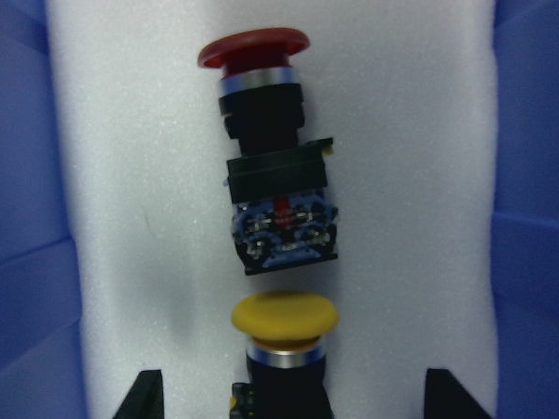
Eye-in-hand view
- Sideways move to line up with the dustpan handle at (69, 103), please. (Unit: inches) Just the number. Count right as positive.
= not in frame
- Find the red mushroom button. Give the pixel, then the depth in inches.
= (253, 51), 5.3 inches
- Find the yellow mushroom button and give the pixel.
= (285, 320)
